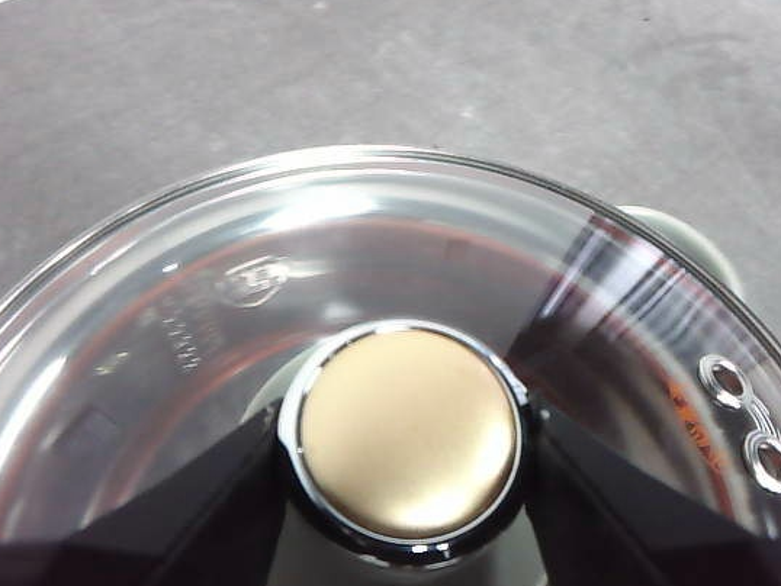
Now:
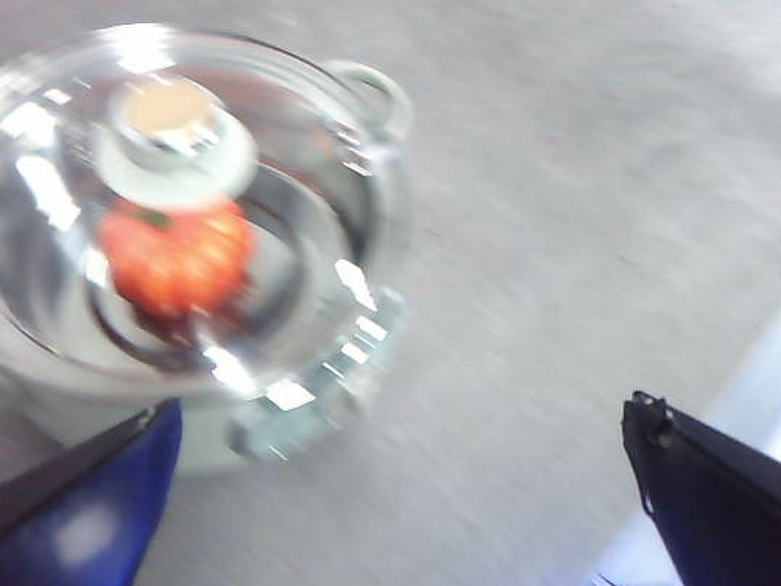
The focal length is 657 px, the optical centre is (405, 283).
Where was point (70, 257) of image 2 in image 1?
hidden
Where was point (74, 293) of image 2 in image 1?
out of view
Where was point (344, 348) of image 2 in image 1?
out of view
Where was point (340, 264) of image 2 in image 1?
hidden
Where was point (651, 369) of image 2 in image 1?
out of view
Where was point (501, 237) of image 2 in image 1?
out of view
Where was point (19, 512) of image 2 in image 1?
on the gripper
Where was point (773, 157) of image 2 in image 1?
out of view
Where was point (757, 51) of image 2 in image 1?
out of view
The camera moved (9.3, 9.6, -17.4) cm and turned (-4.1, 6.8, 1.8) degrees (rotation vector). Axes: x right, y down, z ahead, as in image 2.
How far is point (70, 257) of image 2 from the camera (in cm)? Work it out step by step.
Same point in image 1: hidden, so can't triangulate
Depth by eye ≈ 40.0 cm
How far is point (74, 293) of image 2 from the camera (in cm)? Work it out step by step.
Same point in image 1: out of view, so can't triangulate
Depth by eye ≈ 39.9 cm
